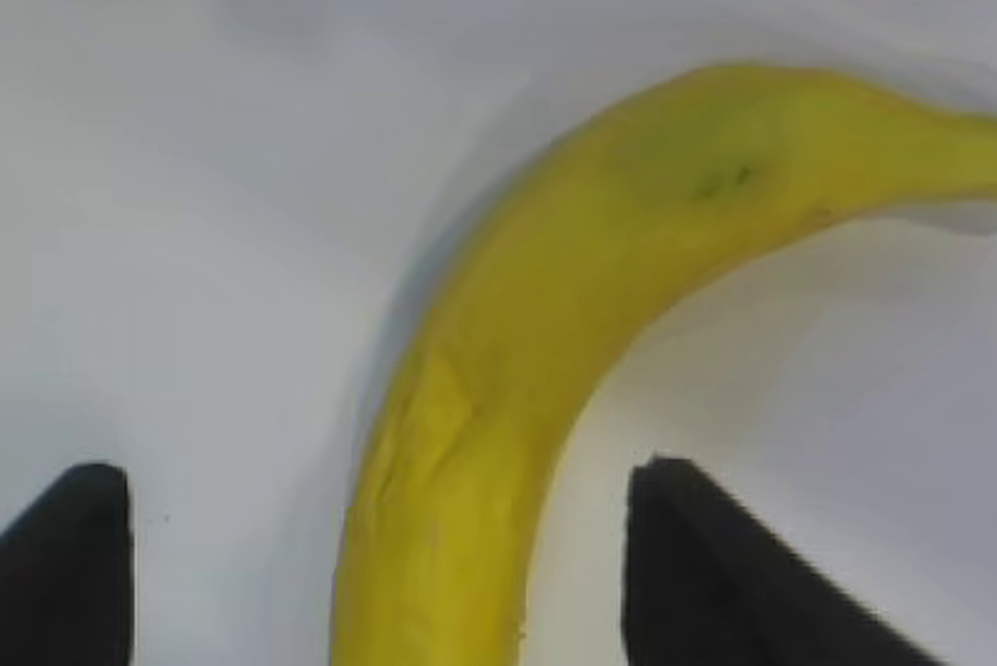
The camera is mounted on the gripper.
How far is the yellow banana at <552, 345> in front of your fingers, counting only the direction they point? 8.6 centimetres
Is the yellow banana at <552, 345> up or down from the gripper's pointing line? down
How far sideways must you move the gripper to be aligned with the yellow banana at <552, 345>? 3.1 centimetres right
